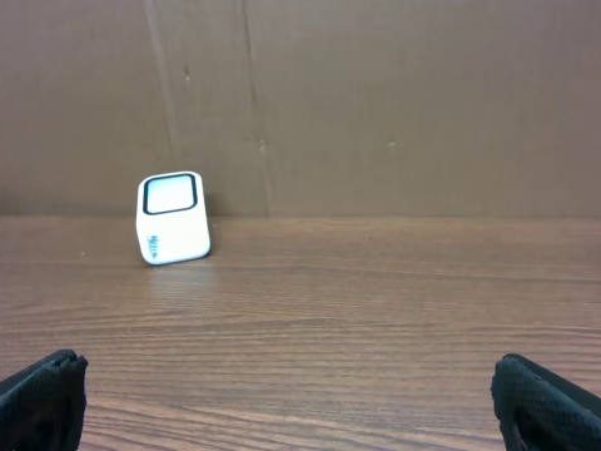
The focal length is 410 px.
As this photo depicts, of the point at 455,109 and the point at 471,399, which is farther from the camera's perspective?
the point at 455,109

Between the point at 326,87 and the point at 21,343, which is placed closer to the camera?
the point at 21,343

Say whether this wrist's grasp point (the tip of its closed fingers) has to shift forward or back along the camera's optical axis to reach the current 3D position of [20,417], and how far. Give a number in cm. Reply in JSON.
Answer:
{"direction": "back", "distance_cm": 2.6}

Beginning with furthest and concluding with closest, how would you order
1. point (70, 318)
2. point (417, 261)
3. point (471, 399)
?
point (417, 261) > point (70, 318) > point (471, 399)

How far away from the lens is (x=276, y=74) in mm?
569

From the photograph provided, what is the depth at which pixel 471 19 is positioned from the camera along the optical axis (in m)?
0.496

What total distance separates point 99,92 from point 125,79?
0.174ft

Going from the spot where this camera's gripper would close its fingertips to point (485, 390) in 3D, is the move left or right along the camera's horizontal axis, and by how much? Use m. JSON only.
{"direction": "right", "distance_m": 0.145}

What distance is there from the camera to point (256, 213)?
2.196 feet

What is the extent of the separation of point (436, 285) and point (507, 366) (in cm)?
37.6

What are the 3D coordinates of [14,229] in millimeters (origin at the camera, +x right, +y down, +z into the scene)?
(-490, 8, 688)

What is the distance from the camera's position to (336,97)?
22.28 inches

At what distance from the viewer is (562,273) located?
0.452 m

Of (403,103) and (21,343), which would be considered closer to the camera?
(21,343)

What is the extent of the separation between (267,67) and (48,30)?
1.127ft

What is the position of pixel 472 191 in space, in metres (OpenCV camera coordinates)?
(0.249, -0.050, 0.586)

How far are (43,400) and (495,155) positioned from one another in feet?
1.948

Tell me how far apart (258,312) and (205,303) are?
0.065 m

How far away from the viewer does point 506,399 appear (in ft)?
0.298

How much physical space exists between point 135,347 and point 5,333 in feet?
0.515

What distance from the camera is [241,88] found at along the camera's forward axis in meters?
0.586

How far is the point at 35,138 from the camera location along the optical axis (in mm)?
691

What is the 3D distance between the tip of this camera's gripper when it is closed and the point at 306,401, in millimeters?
249

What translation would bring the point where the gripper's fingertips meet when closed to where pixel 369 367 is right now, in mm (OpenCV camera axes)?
(60, 87, 252)

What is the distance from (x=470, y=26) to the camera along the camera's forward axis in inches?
19.66

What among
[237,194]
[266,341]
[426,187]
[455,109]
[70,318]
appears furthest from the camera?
[237,194]

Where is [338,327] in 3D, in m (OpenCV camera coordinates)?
(0.037, 0.100, 0.398)
